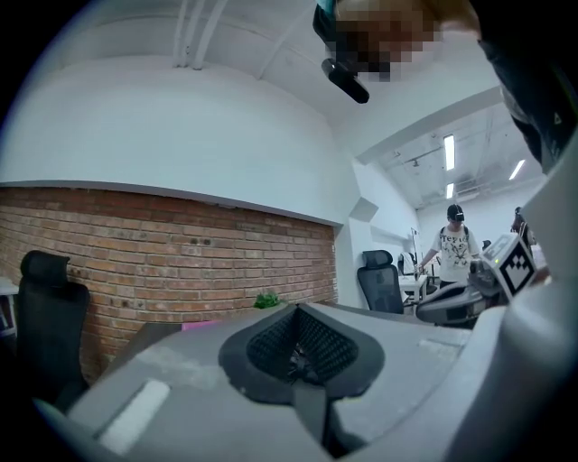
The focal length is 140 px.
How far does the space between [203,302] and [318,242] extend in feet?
2.988

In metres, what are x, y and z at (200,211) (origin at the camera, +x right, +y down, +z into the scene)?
(-0.508, -0.119, 0.679)

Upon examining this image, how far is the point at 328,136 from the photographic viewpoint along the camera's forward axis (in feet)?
4.765

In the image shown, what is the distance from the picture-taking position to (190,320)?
0.526m

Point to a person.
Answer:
(453, 248)

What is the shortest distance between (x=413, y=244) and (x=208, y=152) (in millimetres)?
4082

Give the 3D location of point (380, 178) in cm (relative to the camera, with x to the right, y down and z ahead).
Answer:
(172.5, -105.6, 225.6)

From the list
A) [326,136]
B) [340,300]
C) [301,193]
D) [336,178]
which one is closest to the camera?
[301,193]

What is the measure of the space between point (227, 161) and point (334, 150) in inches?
48.20

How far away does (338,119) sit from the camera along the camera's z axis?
142.0 centimetres

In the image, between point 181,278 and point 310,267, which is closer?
point 181,278

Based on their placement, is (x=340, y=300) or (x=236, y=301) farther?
(x=340, y=300)

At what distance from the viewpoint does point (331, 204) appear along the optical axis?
3.714 ft

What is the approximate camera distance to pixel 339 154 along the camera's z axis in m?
1.277

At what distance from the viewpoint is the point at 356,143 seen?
1.204 metres

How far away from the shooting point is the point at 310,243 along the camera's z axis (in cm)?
107.0

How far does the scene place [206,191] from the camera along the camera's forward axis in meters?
0.595

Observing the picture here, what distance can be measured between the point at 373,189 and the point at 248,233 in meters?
1.292
